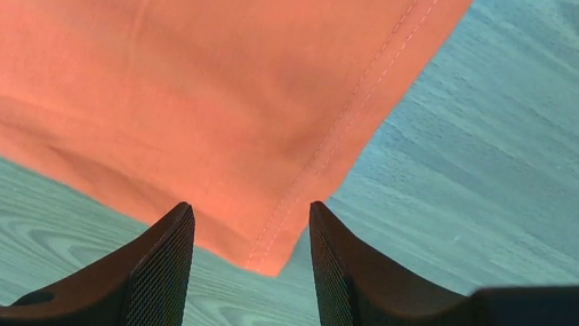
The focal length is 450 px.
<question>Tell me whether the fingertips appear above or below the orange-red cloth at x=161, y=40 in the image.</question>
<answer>In the image, the fingertips are below the orange-red cloth at x=161, y=40.</answer>
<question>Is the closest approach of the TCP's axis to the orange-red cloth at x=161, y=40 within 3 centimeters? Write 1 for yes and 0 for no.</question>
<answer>0</answer>
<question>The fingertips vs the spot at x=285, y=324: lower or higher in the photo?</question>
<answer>In the photo, the fingertips appear higher than the spot at x=285, y=324.</answer>
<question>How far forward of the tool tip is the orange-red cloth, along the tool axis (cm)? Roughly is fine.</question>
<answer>It's 6 centimeters.</answer>
